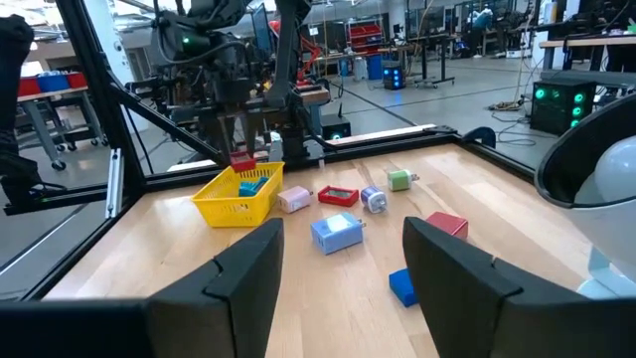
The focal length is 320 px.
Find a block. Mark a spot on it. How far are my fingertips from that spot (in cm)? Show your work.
Where the fingertips would meet: at (348, 232), depth ≈ 10.9 cm
Block: at (400, 284), depth ≈ 32.1 cm
Ahead = object depth - fingertip depth = 32.1 - 10.9 = 21.2 cm
Right of the fingertips ≈ 7.4 cm
Down from the fingertips ≈ 8.9 cm
Distance = √(ahead² + right² + down²) = √(21.2² + 7.4² + 8.9²) = 24.2 cm
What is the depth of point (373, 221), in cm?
47.2
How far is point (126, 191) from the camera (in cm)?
68.7
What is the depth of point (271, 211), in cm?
54.5
